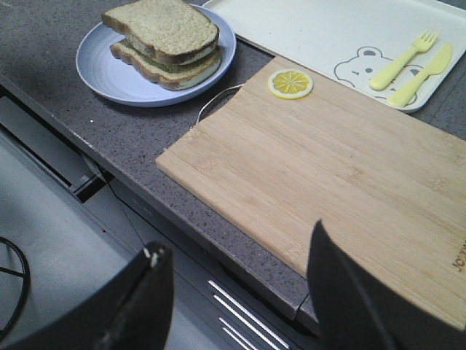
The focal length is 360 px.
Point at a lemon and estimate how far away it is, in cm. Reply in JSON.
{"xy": [290, 84], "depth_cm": 46.7}
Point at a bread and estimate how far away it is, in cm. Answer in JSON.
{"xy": [169, 30], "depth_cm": 47.9}
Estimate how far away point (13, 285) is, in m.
1.173
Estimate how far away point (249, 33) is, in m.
0.565
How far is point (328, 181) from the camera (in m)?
0.381
